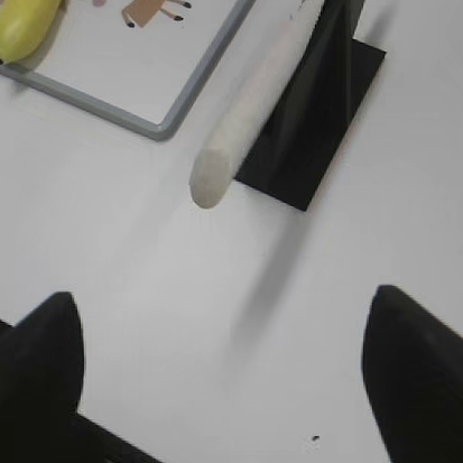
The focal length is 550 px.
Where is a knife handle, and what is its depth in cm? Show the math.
Pixel: (257, 100)
Endpoints: (240, 87), (274, 107)
Size in pixels = sqrt((274 - 240)**2 + (107 - 87)**2) = 39 px
Real size ~ 1.8 cm
Distance from the camera = focal length * real size / size in pixels = 550 * 1.8 / 39 = 25.4 cm
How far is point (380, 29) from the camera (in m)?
0.451
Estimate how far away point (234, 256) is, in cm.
37.5
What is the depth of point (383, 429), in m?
0.111
